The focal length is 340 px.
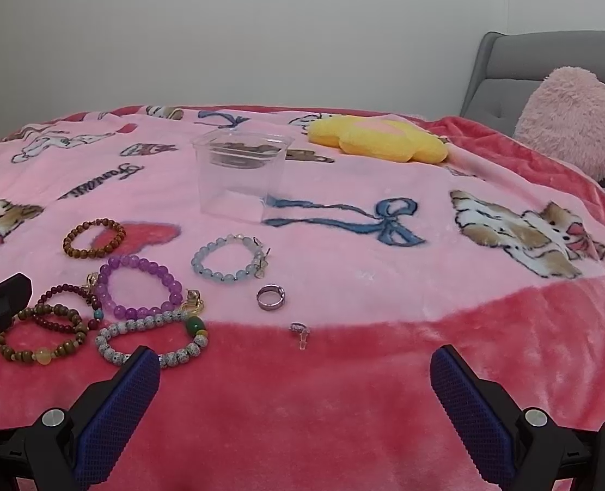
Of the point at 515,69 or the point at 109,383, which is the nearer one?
the point at 109,383

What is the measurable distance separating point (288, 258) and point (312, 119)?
84.3 centimetres

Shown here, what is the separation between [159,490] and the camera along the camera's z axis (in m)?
0.115

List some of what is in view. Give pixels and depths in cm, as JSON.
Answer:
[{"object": "earring", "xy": [299, 330], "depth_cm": 22.1}]

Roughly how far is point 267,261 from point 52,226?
242 millimetres

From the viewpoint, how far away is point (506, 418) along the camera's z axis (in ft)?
0.203

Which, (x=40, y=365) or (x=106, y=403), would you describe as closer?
(x=106, y=403)

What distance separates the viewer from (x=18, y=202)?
0.333 meters

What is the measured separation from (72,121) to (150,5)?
0.649 meters

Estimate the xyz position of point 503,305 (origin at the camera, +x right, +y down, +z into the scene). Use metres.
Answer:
(0.173, 0.050, 0.247)

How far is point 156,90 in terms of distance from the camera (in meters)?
1.292

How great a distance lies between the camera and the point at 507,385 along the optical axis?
178mm

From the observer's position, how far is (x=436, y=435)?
0.502 feet

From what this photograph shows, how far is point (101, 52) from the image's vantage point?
3.834ft

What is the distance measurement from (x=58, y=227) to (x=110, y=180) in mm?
149

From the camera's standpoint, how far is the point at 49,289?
0.215 m

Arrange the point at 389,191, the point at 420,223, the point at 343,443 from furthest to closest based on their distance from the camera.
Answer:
the point at 389,191
the point at 420,223
the point at 343,443

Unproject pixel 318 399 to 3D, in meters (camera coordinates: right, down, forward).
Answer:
(0.009, 0.086, 0.173)
